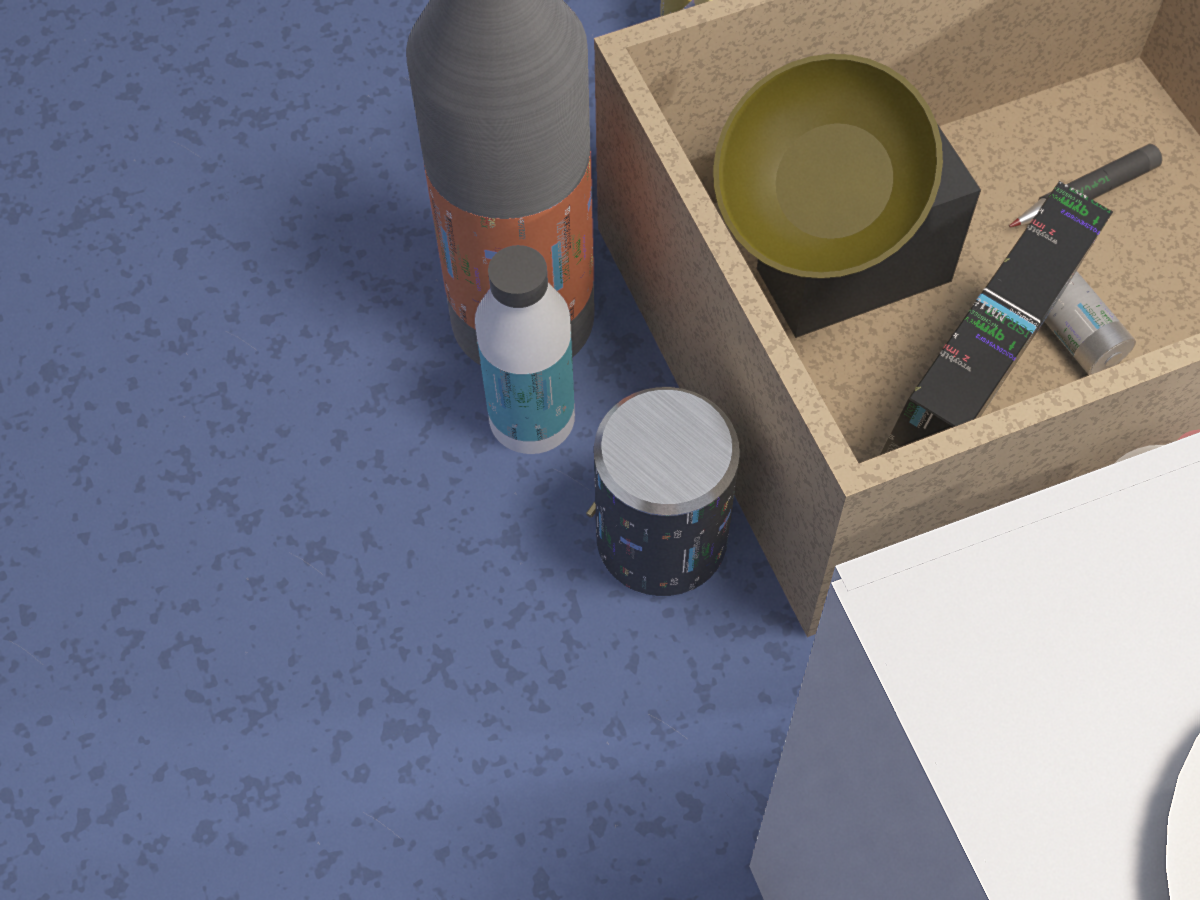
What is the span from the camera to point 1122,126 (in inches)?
40.61

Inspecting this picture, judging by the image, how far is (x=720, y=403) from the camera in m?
0.87

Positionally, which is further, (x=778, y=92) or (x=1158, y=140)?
(x=1158, y=140)

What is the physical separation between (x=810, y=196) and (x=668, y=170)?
0.358 ft

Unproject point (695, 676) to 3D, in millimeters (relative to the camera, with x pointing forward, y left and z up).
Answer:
(857, -52, -123)

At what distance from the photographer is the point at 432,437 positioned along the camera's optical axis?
3.049 ft

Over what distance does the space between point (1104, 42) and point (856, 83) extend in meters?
0.26

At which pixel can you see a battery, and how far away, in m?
(1089, 328), 0.920 m

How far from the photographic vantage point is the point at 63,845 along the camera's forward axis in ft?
2.68

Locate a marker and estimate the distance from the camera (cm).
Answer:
[1105, 177], 99.2 cm

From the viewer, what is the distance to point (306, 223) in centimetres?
100.5

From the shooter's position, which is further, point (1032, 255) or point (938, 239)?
point (938, 239)

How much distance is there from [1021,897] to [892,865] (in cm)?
9.2

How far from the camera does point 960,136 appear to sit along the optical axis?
102.9 centimetres

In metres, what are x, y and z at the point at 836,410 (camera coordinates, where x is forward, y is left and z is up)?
(0.932, -0.139, 0.023)

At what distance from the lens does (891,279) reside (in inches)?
37.04

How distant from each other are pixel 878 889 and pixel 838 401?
0.41 m

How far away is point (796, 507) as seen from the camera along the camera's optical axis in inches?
31.44

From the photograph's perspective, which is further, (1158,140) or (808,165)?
(1158,140)
